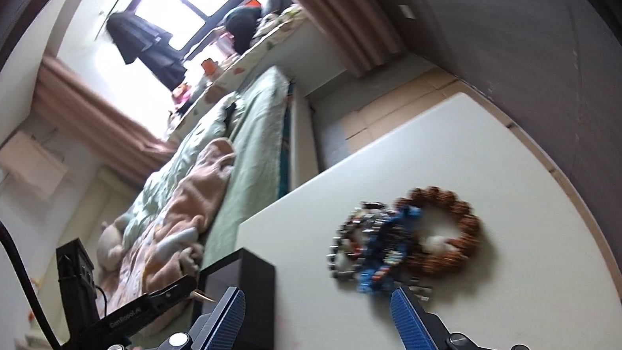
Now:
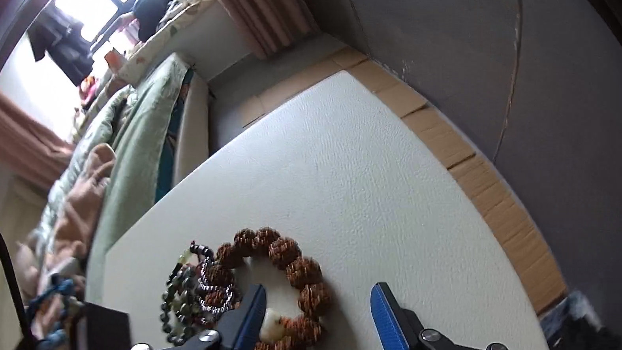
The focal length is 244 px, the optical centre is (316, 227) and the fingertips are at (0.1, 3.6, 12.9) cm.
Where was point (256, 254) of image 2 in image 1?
[425, 202]
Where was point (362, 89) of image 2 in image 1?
[478, 106]
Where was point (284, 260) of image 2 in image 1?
[450, 201]
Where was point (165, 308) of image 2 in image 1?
[335, 251]
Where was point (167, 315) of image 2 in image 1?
[335, 257]
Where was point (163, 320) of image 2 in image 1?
[331, 260]
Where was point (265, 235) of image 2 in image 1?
[433, 189]
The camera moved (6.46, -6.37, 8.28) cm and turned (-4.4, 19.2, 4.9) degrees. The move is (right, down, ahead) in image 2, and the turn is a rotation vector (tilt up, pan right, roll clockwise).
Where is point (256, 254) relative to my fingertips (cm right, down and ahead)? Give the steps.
Match in image 1: (425, 202)
Lens distortion: too large to triangulate
Depth by eye ≈ 16.0 cm
Right of the camera = (x − centre x) × depth ÷ focal length = (256 − 316) × 16.0 ÷ 244 = -3.9 cm
Down from the camera = (y − centre y) × depth ÷ focal length = (254 − 227) × 16.0 ÷ 244 = 1.8 cm
Offset = (right, down, depth) − fingertips = (-3.9, 1.8, 16.0) − (0.1, 3.6, 12.9) = (-4.0, -1.8, 3.1) cm
Between the fingers? no
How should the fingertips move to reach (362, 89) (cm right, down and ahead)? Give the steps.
Match in image 1: (478, 106)
Lens distortion: too large to triangulate
Depth by eye ≈ 18.7 cm
Right of the camera ≈ 4.1 cm
Down from the camera ≈ -12.2 cm
Offset = (right, down, depth) − fingertips = (4.1, -12.2, 18.7) − (0.1, 3.6, 12.9) = (4.0, -15.8, 5.8) cm
Between the fingers? no
